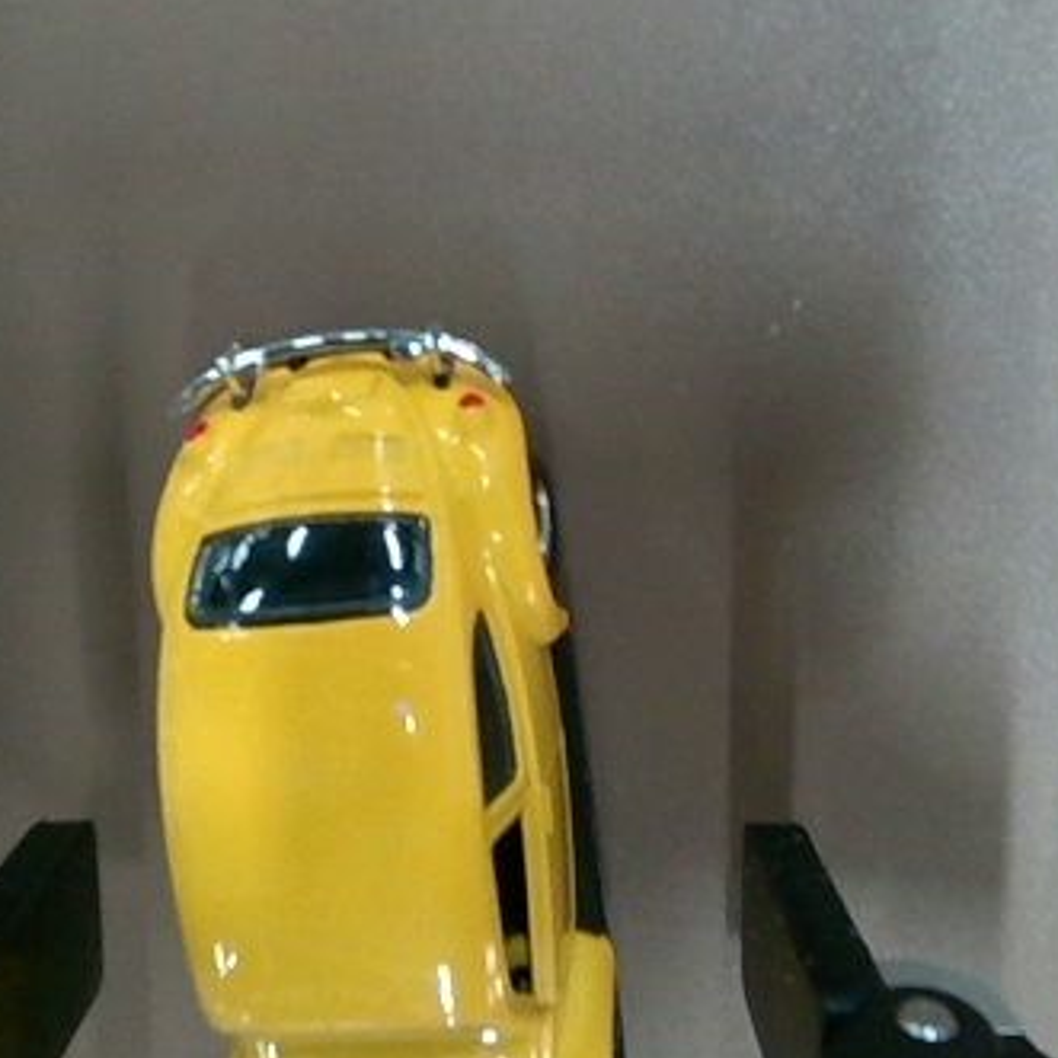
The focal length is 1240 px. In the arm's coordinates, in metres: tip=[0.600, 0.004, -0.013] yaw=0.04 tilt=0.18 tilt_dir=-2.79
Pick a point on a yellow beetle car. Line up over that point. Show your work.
Yellow beetle car: at (378, 823)
Going straight down, the gripper lands at: (421, 859)
Offset right in the image ≈ 0.006 m (measured parallel to the ground, though from here the point appears left of the landing spot)
Offset up in the image ≈ 0.026 m
Image right, in the arm's axes = (cos(yaw), sin(yaw)) = (cos(0.04), sin(0.04)) = (0.999, 0.040)
Image up, in the arm's axes = (-sin(yaw), cos(yaw)) = (-0.040, 0.999)
Move = offset right * image right + offset up * image up = 0.006 * (0.999, 0.040) + 0.026 * (-0.040, 0.999) = (0.005, 0.026) m
Goal = tip + move = (0.600, 0.004) + (0.005, 0.026) = (0.605, 0.030) m
Length of the move = sqrt(0.005^2 + 0.026^2) = 0.026 m
Lined up to begin with (within 0.02 m)? 0.026 >= 0.02, so no
